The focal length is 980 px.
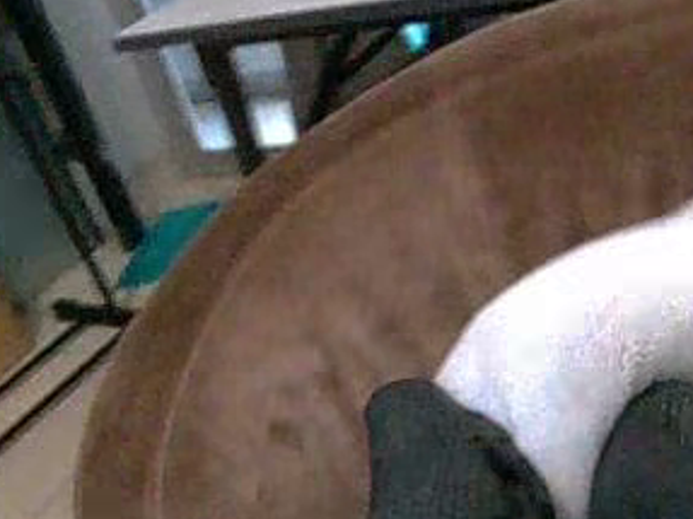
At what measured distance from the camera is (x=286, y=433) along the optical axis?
613 millimetres

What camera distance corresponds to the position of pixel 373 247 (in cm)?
64.3

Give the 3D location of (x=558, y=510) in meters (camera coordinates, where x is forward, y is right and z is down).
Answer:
(0.074, 0.017, 0.019)

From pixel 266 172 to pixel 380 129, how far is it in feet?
0.282

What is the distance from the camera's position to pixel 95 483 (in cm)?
61.6

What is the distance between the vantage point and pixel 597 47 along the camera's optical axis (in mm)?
639

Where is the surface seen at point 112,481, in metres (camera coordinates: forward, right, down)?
(0.608, -0.138, 0.135)

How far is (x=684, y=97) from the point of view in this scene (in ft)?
1.980

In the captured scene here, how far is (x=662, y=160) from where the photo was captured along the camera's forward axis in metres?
0.605

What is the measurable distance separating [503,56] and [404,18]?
19.0cm

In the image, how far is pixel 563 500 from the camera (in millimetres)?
76

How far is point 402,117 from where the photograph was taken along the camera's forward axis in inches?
26.63

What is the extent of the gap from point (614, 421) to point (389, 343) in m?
0.558

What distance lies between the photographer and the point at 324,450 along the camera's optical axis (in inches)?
24.41

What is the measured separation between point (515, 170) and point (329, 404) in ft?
0.635

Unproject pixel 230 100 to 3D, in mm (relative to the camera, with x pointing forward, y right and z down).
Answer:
(1030, -112, -159)

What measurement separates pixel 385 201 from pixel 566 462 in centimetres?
57.5
